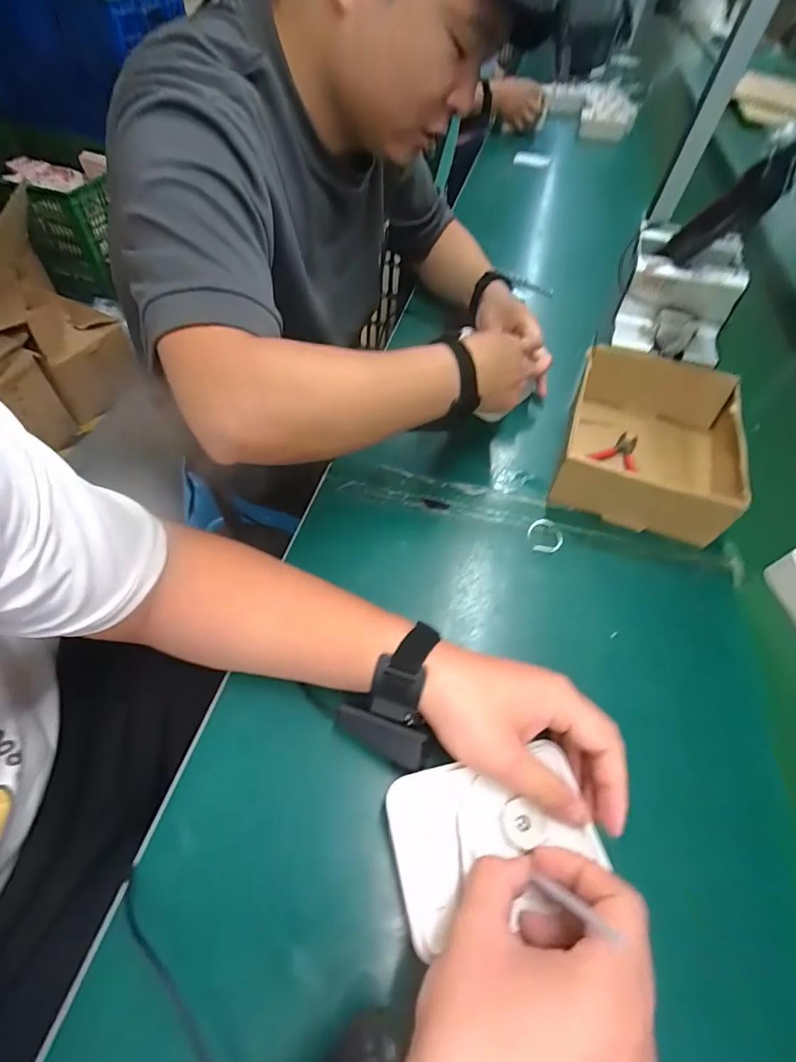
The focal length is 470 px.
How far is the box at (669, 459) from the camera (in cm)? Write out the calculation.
Edge pixels: (563, 450), (751, 499)
Actual size ≈ 22.1 cm
Size in pixels = √((751 − 563)² + (499 − 450)²) = 194 px
Distance from the camera = focal length × actual size ÷ size in pixels = 470 × 22.1 ÷ 194 = 53.5 cm
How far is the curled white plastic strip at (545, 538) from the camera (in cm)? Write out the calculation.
Edge pixels: (526, 537), (563, 537)
Actual size ≈ 3.9 cm
Size in pixels = 563 − 526 = 37 px
Distance from the camera = focal length × actual size ÷ size in pixels = 470 × 3.9 ÷ 37 = 49.5 cm
